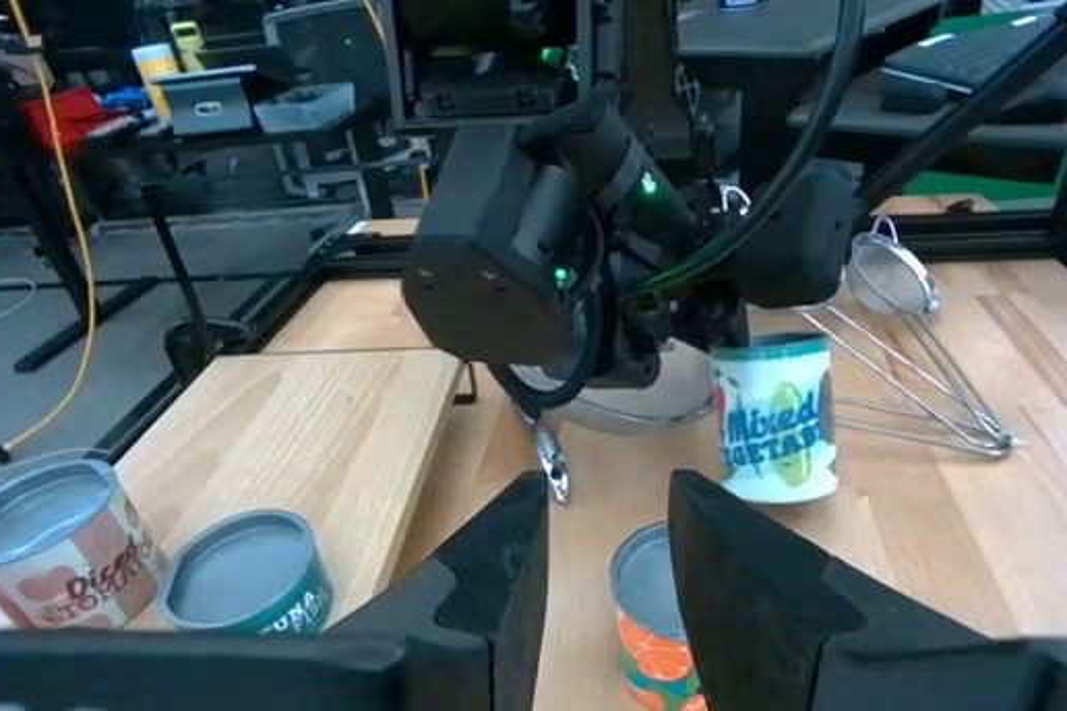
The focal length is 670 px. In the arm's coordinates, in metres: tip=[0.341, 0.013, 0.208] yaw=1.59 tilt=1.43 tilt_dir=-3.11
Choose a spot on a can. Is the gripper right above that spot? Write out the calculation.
Can: pixel (52, 546)
Where the gripper would land: below the picture
Error right in the picture ≈ -0.220 m
Error up in the picture ≈ 0.117 m
Picture right, in the arm's axes = (cos(yaw), sin(yaw)) = (cos(1.59), sin(1.59)) = (-0.019, 1.000)
Picture up, in the arm's axes = (-sin(yaw), cos(yaw)) = (-1.000, -0.019)
Move = error right * picture right + error up * picture up = -0.220 * (-0.019, 1.000) + 0.117 * (-1.000, -0.019) = (-0.113, -0.222) m
Goal = tip + move = (0.341, 0.013) + (-0.113, -0.222) = (0.228, -0.209) m
Distance to move = sqrt((-0.113)^2 + (-0.222)^2) = 0.249 m
Lined up (within 0.02 m)? 0.249 >= 0.02, so no
